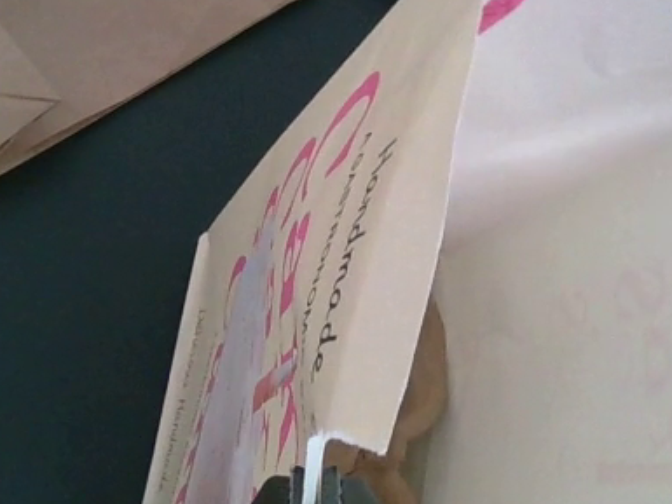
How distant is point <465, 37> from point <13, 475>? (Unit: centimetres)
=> I'd say 29.5 cm.
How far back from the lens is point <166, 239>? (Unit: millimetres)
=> I'd estimate 362 mm.
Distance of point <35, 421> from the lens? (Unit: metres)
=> Approximately 0.313 m.
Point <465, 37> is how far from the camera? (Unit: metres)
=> Roughly 0.098 m.
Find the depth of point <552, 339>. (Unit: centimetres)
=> Roughly 24.2 cm from the viewpoint.
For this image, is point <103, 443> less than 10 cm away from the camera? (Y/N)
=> N
